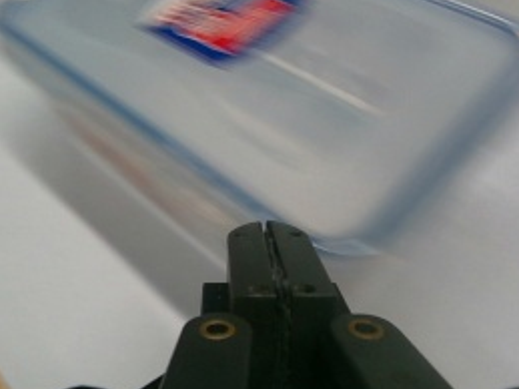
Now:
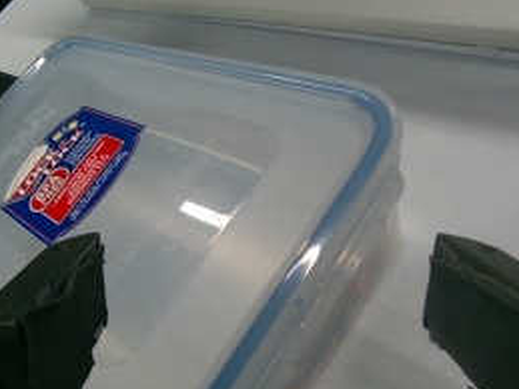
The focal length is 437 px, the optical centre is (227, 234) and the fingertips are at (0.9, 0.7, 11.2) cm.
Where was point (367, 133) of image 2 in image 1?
[512, 49]
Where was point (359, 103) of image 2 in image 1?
[503, 29]
